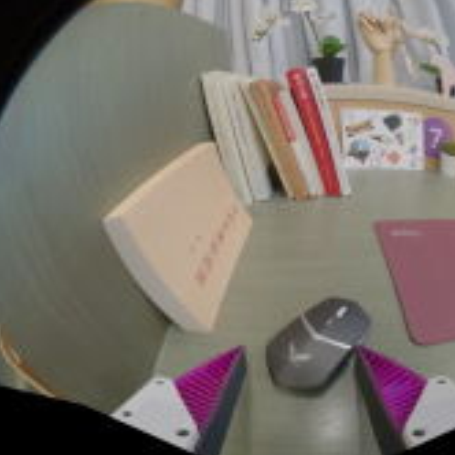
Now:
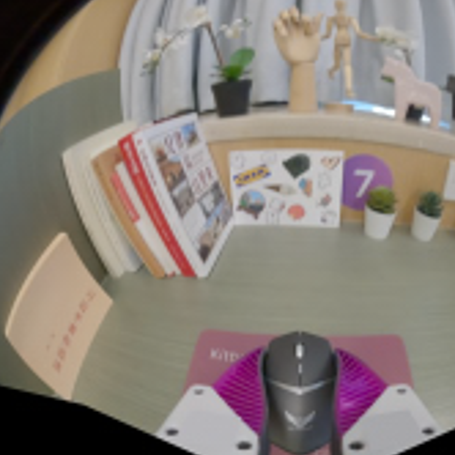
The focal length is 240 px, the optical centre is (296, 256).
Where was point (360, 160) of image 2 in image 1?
[432, 121]
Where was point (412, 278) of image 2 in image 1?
out of view
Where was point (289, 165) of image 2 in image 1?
[387, 122]
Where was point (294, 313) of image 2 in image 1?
[430, 210]
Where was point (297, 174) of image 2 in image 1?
[393, 128]
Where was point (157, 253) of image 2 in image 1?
[306, 173]
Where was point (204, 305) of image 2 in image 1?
[360, 210]
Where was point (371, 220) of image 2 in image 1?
[446, 163]
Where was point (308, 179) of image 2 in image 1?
[401, 132]
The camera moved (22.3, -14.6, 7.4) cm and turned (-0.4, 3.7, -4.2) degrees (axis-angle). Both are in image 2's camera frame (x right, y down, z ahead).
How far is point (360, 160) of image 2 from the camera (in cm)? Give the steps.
Same point in image 1: (432, 121)
Lens distortion: too large to triangulate
Depth ≈ 40.9 cm
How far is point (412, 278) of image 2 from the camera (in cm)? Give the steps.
Same point in image 1: out of view, so can't triangulate
Depth ≈ 36.4 cm
